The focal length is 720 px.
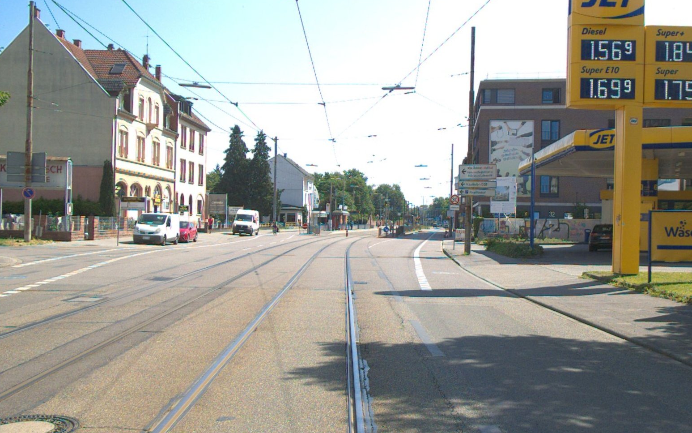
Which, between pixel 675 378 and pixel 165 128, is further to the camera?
pixel 165 128

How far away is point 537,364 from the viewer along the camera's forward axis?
7.77 m

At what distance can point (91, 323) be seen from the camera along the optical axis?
10306mm

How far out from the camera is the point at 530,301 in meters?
14.8

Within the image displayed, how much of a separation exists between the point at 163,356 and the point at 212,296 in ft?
21.4

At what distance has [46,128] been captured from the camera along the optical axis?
189ft

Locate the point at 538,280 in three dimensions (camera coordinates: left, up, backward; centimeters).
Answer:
(-545, -171, -2030)

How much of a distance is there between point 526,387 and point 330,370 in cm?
199

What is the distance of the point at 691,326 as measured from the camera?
35.1 ft

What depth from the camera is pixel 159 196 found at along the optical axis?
68.6 meters

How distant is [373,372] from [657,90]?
15.5 metres

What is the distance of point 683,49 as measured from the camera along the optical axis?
64.1ft

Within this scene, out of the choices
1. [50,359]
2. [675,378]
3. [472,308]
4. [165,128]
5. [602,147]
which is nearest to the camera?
[675,378]

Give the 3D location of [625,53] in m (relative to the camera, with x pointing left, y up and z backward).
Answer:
(-7.69, 4.28, -19.66)

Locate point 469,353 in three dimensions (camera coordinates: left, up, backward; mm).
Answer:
(-1449, -1526, -8388)

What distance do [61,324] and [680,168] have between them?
40695mm

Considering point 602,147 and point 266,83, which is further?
point 266,83

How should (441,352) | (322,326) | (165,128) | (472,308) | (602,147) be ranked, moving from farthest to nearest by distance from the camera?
(165,128) > (602,147) > (472,308) > (322,326) > (441,352)

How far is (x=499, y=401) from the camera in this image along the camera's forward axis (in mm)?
6101

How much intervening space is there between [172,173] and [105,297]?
5978cm

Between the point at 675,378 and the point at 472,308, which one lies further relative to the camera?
the point at 472,308

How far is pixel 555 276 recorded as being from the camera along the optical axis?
21893mm

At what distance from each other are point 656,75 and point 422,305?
1071 centimetres
